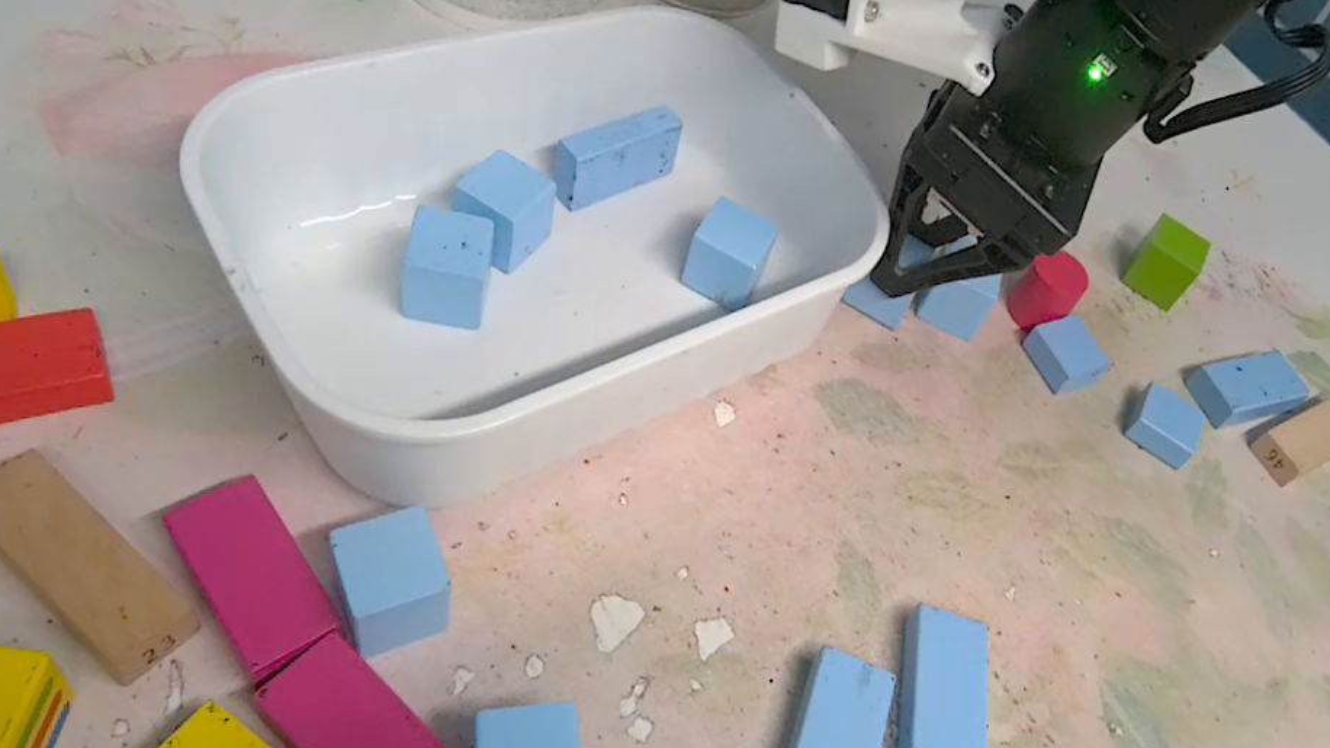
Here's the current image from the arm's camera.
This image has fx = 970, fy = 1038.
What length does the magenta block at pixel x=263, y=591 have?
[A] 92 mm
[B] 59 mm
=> [B]
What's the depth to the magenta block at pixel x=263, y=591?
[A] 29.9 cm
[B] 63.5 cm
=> [A]
